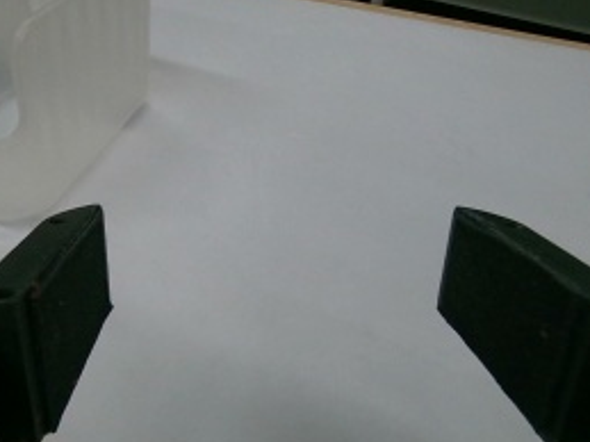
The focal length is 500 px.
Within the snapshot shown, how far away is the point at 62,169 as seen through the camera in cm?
21.5

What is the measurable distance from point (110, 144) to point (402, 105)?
179mm

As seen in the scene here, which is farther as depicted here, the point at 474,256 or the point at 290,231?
the point at 290,231

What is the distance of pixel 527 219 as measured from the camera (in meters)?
0.26

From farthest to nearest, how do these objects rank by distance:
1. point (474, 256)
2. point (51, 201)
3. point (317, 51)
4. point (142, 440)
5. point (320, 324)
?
point (317, 51), point (51, 201), point (320, 324), point (142, 440), point (474, 256)

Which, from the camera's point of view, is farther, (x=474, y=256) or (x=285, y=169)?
(x=285, y=169)

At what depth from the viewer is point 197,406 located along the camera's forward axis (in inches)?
6.67

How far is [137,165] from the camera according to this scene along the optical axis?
25.2cm

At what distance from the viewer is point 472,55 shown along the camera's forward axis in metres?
0.38

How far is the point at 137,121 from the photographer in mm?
278

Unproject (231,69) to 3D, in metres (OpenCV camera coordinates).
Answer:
(-0.043, -0.102, 0.330)

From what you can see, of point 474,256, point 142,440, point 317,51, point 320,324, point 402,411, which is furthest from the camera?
point 317,51

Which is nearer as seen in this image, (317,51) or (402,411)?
(402,411)

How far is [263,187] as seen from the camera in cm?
25.1

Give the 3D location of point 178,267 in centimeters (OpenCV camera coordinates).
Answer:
(-5.0, 2.0, 21.0)

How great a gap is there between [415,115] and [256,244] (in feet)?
0.48

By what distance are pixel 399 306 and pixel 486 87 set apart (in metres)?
0.20

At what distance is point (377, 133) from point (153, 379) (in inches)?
7.48

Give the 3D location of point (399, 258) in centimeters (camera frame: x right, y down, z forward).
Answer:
(4.6, 1.7, 22.9)

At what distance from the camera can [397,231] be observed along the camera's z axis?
24.1 centimetres

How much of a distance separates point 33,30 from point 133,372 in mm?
128

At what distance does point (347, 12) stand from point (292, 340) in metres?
0.32

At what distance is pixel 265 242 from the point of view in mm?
225
